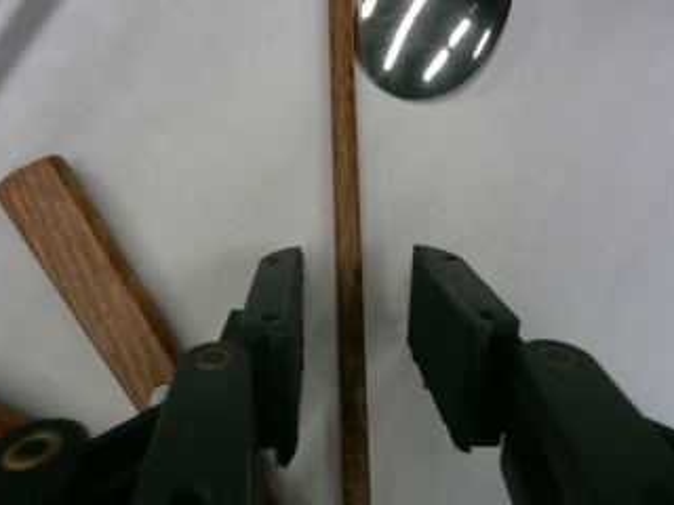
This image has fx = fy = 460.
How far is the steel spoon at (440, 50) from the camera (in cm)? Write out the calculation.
Physical size ≈ 3.6 cm
Edges: (357, 50), (491, 50)
Size in pixels = 491 - 357 = 134 px
Depth = focal length × physical size / size in pixels = 460 × 3.6 / 134 = 12.4 cm
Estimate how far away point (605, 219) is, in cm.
12.2
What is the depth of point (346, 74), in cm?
11.4
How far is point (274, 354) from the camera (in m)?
0.069
